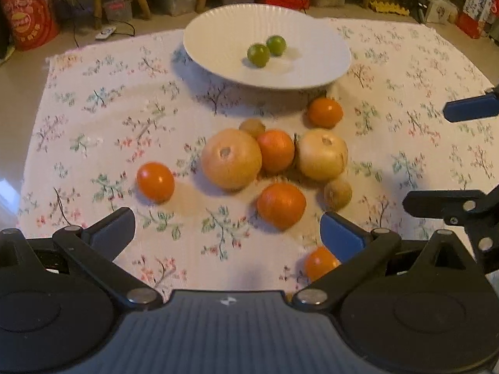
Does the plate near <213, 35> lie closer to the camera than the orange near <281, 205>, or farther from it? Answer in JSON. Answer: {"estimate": "farther"}
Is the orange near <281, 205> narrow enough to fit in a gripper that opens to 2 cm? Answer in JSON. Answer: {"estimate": false}
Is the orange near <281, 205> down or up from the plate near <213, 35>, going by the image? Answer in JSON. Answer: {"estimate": "down"}
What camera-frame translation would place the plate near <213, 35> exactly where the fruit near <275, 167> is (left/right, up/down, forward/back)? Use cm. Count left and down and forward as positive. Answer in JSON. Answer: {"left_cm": -6, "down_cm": 17, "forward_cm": -12}
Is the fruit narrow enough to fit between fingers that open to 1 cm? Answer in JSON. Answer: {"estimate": false}
